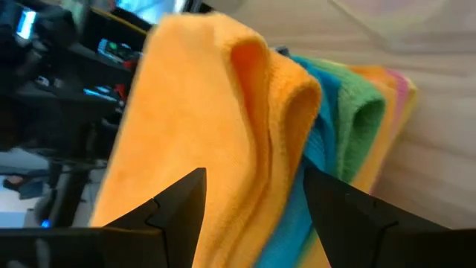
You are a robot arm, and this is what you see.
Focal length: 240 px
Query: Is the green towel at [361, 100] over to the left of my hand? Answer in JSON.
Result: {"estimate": false}
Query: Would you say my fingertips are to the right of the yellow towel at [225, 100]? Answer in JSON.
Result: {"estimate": true}
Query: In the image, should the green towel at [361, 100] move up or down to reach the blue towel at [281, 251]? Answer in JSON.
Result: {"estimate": "down"}
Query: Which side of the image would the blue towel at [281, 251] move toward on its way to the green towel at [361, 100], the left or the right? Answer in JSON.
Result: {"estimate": "right"}
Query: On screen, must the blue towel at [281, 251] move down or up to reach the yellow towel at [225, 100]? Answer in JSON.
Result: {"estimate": "up"}
